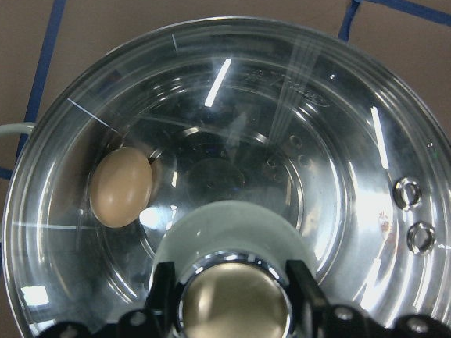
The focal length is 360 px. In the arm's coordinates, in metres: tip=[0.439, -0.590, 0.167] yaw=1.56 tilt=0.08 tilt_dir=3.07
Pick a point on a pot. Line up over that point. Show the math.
Pot: at (266, 113)
Going straight down, the gripper lands at: (229, 281)
Gap right in the picture ≈ 0.037 m
Gap up in the picture ≈ 0.080 m
Picture right, in the arm's axes = (cos(yaw), sin(yaw)) = (cos(1.56), sin(1.56)) = (0.011, 1.000)
Picture up, in the arm's axes = (-sin(yaw), cos(yaw)) = (-1.000, 0.011)
Move = gap right × picture right + gap up × picture up = 0.037 × (0.011, 1.000) + 0.080 × (-1.000, 0.011) = (-0.080, 0.038) m
New position = tip + move = (0.439, -0.590) + (-0.080, 0.038) = (0.359, -0.552) m
Length of the move = √((-0.080)² + 0.038²) = 0.089 m
Lined up already (within 0.02 m)? 0.089 ≥ 0.02, so no
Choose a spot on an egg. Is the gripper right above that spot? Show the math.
Egg: at (121, 179)
Going straight down, the gripper lands at: (229, 281)
Gap right in the picture ≈ -0.066 m
Gap up in the picture ≈ 0.036 m
Picture right, in the arm's axes = (cos(yaw), sin(yaw)) = (cos(1.56), sin(1.56)) = (0.011, 1.000)
Picture up, in the arm's axes = (-sin(yaw), cos(yaw)) = (-1.000, 0.011)
Move = gap right × picture right + gap up × picture up = -0.066 × (0.011, 1.000) + 0.036 × (-1.000, 0.011) = (-0.037, -0.066) m
New position = tip + move = (0.439, -0.590) + (-0.037, -0.066) = (0.402, -0.656) m
Length of the move = √((-0.037)² + (-0.066)²) = 0.076 m
Lined up (within 0.02 m)? 0.076 ≥ 0.02, so no
